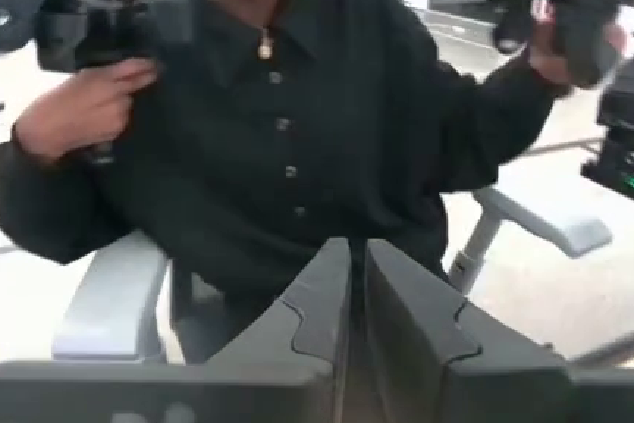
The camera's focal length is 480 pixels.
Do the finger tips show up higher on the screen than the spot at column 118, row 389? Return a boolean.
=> True.
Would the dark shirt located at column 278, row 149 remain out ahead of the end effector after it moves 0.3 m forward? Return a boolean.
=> True
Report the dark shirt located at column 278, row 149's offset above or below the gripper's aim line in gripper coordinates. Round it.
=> Down 0.06 m.
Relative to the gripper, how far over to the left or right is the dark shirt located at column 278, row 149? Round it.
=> Left 0.05 m.
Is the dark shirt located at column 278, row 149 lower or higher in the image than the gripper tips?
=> Higher.
